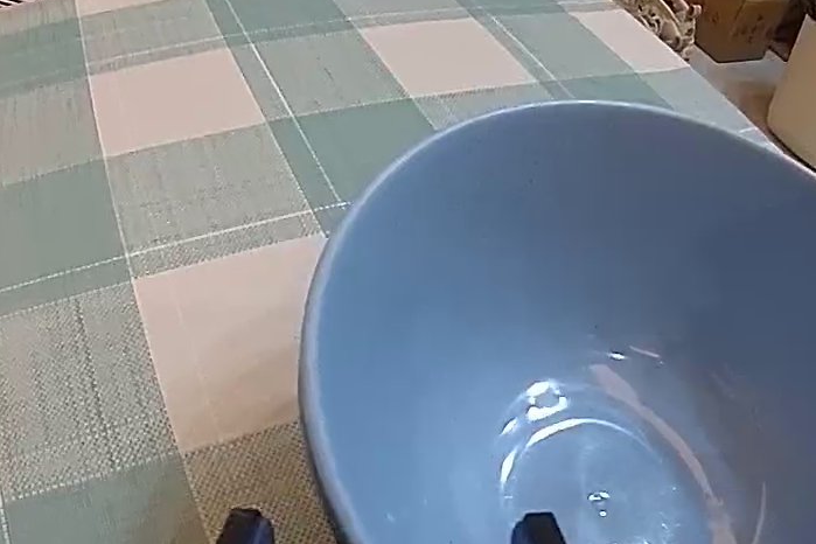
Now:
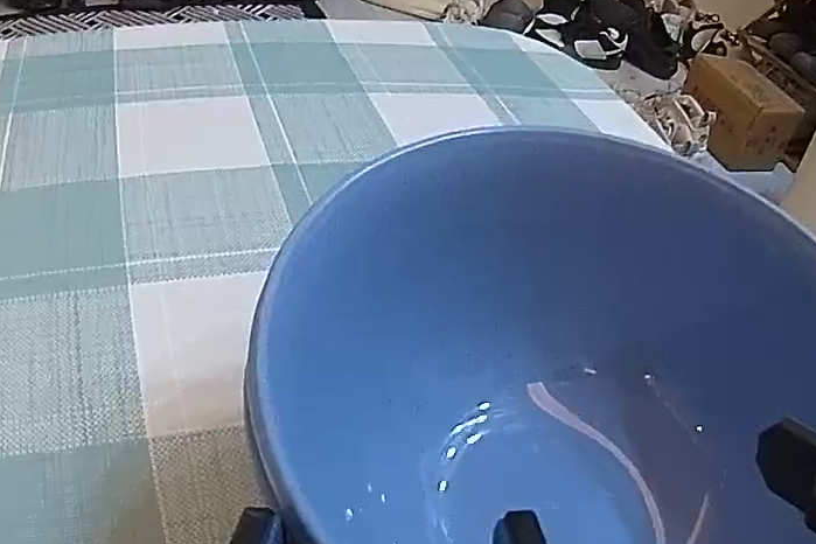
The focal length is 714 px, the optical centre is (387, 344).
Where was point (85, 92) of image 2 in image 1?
[54, 69]
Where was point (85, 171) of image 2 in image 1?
[66, 156]
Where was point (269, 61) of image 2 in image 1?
[246, 7]
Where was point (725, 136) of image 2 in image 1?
[712, 27]
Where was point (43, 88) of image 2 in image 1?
[8, 70]
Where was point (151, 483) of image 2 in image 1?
[192, 505]
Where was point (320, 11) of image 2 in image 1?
out of view
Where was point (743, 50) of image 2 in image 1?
out of view
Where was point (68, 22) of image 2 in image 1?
out of view
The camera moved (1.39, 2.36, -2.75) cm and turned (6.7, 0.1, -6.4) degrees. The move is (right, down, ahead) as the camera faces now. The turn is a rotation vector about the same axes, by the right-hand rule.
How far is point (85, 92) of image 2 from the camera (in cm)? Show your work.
Same point in image 1: (54, 69)
Lens distortion: too large to triangulate
Depth ≈ 44.6 cm
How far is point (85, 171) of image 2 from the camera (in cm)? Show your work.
Same point in image 1: (66, 156)
Lens distortion: too large to triangulate
Depth ≈ 38.9 cm
